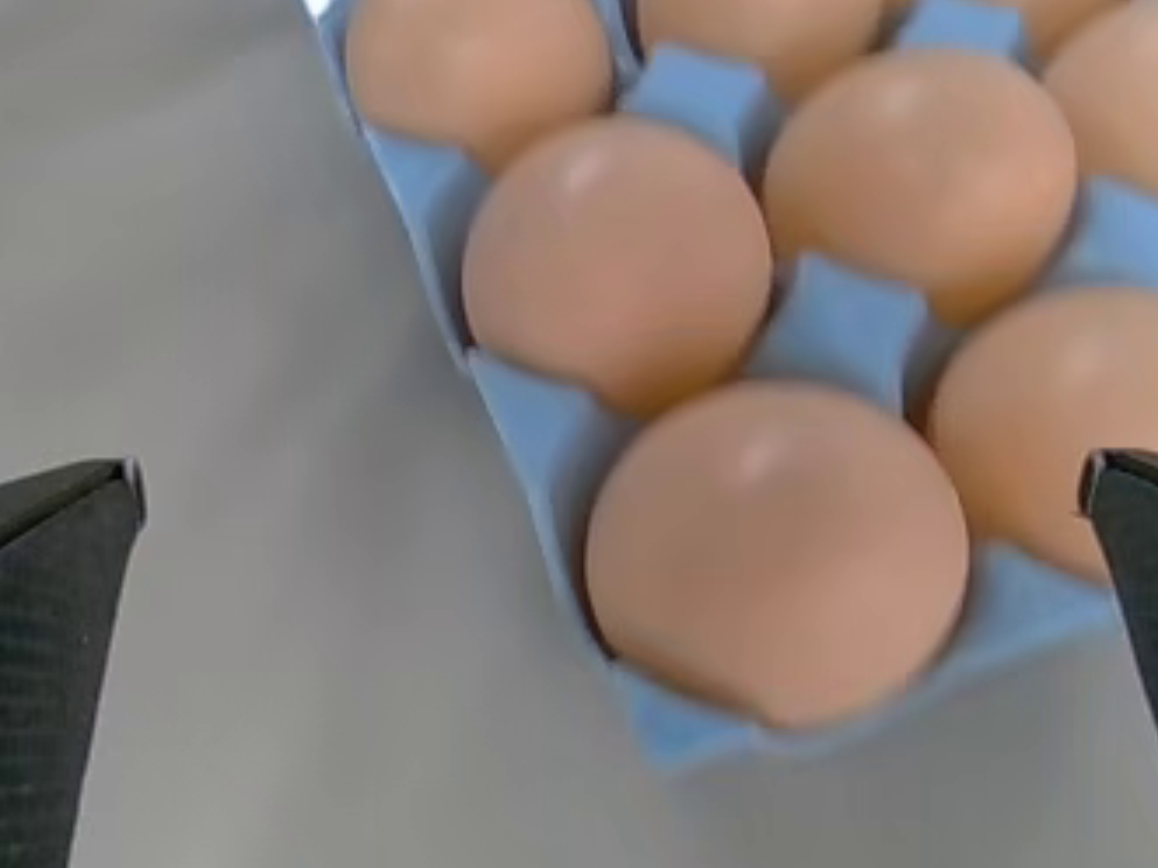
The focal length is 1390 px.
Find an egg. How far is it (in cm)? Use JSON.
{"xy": [774, 533], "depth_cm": 15.4}
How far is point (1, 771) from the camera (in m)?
0.076
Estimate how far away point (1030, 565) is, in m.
0.168
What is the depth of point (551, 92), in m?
0.212
